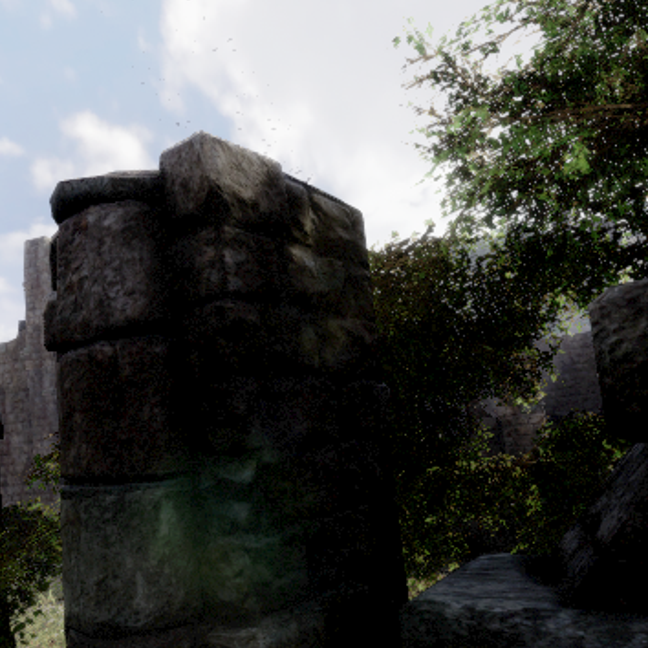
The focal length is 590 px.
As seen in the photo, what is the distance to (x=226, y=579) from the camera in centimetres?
232

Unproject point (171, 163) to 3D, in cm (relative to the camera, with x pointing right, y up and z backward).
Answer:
(-67, 69, -261)

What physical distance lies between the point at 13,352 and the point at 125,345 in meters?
28.0

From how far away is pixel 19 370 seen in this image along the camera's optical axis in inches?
1048

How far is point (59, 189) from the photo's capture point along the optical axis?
270cm

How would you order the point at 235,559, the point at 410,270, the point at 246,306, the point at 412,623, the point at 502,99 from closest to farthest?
the point at 412,623 → the point at 235,559 → the point at 246,306 → the point at 502,99 → the point at 410,270

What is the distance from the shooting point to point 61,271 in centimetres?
262

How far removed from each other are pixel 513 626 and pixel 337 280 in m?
1.91

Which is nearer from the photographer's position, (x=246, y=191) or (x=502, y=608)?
(x=502, y=608)

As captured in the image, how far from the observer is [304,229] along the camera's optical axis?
3043 millimetres

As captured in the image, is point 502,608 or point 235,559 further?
point 235,559

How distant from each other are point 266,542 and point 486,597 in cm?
88

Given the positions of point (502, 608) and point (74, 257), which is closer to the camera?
point (502, 608)

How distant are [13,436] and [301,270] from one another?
1101 inches

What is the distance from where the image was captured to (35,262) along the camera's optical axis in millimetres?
26751

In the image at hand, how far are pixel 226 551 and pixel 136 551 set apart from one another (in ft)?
1.19

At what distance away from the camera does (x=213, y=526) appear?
2.38 m

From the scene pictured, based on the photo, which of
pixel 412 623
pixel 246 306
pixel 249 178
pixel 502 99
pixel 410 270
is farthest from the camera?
pixel 410 270

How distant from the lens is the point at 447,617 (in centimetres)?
196

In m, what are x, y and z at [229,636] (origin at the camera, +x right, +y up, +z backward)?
(-0.38, -1.25, -2.22)

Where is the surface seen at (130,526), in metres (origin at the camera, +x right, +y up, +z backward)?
(-0.79, -0.83, -2.30)

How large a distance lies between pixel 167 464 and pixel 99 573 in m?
0.52

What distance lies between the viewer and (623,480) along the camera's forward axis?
2.05 m
